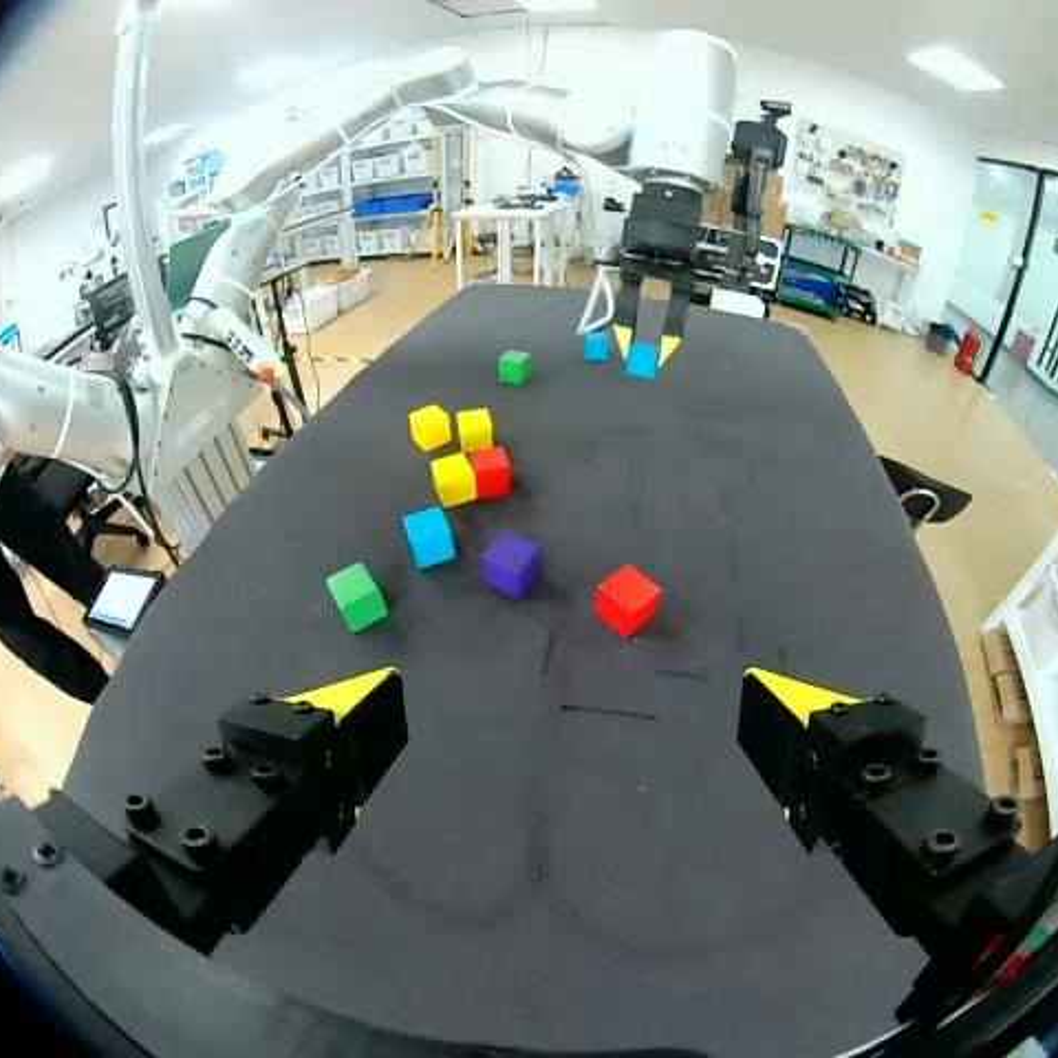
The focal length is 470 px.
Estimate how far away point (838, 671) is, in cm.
27.9
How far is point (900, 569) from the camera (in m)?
0.350
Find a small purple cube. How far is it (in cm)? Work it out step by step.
Pixel: (514, 560)
Opposite edges: (486, 551), (539, 578)
Span in the image = sqrt((539 - 486)**2 + (578 - 551)**2) = 59 px
Real span ~ 4.1 cm
Depth = focal length * real span / span in the image = 470 * 4.1 / 59 = 32.7 cm
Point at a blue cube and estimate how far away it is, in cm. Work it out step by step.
Pixel: (426, 527)
Opposite edges: (421, 512), (440, 564)
Span in the image = sqrt((440 - 421)**2 + (564 - 512)**2) = 55 px
Real span ~ 4.0 cm
Depth = focal length * real span / span in the image = 470 * 4.0 / 55 = 34.2 cm
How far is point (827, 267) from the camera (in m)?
3.477
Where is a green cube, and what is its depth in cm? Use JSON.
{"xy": [358, 596], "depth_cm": 27.0}
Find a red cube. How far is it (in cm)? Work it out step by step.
Pixel: (627, 600)
Opposite edges: (606, 621), (649, 577)
Span in the image = sqrt((649 - 606)**2 + (621 - 577)**2) = 62 px
Real span ~ 4.0 cm
Depth = focal length * real span / span in the image = 470 * 4.0 / 62 = 30.3 cm
